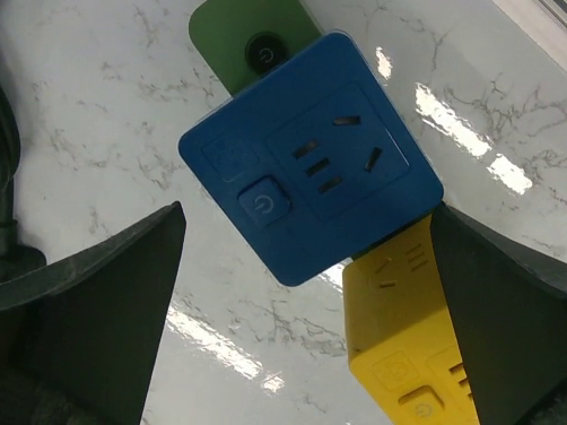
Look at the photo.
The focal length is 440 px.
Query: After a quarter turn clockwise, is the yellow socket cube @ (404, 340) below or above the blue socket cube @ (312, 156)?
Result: Below
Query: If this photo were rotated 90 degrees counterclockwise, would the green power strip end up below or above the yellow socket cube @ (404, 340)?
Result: Below
